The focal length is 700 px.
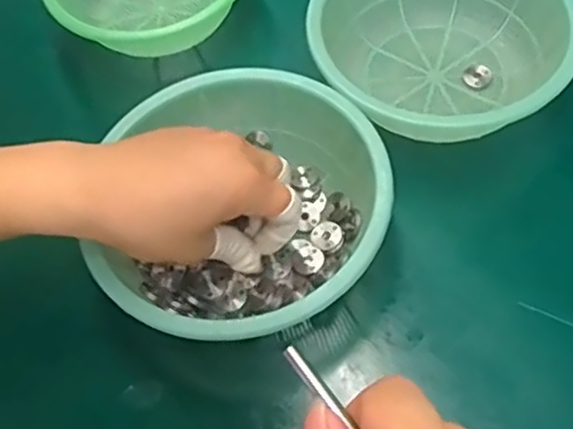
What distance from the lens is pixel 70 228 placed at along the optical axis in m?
0.362

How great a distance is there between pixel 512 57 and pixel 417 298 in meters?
0.217

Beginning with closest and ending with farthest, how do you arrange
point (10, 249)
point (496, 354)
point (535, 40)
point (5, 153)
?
point (5, 153)
point (496, 354)
point (10, 249)
point (535, 40)

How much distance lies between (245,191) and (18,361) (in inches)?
7.33

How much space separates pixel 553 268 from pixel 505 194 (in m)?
0.062

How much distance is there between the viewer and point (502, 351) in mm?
417

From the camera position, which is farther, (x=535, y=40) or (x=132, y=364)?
(x=535, y=40)

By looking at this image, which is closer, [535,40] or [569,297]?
[569,297]

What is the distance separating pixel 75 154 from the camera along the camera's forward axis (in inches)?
14.73

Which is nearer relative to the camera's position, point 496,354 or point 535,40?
point 496,354

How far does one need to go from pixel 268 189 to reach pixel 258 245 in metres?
0.056

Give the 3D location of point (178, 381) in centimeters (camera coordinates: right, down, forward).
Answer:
(-6.5, 10.2, 42.7)

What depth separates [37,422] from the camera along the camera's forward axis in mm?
424

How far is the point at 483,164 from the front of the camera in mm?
489

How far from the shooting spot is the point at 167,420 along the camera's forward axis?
417 mm

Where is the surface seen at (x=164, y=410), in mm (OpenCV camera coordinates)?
(-72, 117, 421)

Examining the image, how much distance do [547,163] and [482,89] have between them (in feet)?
0.265

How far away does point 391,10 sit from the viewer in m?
0.563

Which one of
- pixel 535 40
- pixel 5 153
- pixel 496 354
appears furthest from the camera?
pixel 535 40

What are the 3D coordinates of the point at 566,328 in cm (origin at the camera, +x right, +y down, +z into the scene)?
(17.2, 7.0, 41.9)

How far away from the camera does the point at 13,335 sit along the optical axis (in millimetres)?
446

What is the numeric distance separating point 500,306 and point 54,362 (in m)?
0.280

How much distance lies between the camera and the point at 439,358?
0.416 meters
